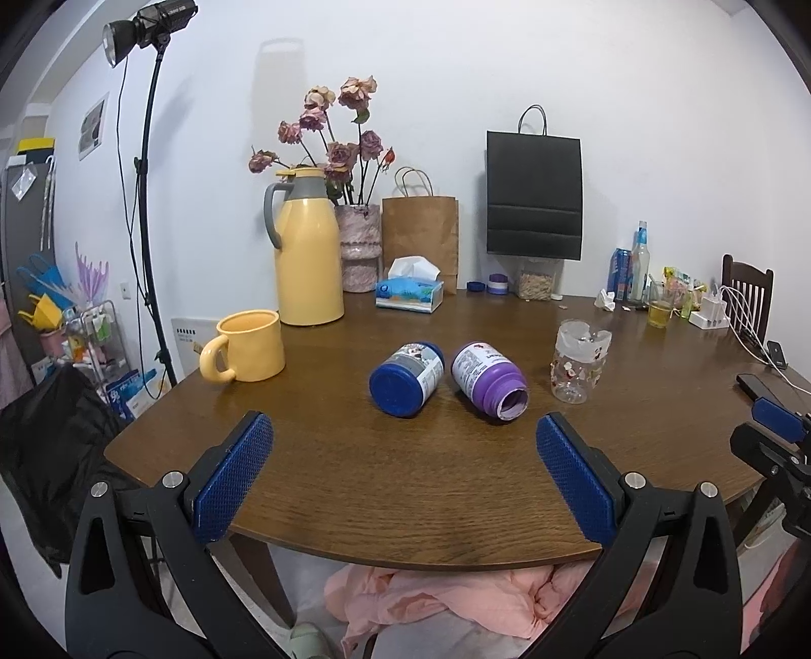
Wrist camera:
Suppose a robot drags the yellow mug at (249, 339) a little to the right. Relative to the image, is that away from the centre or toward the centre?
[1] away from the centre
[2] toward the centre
[2]
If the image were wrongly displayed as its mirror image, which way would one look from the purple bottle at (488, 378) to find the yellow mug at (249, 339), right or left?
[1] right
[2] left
[1]
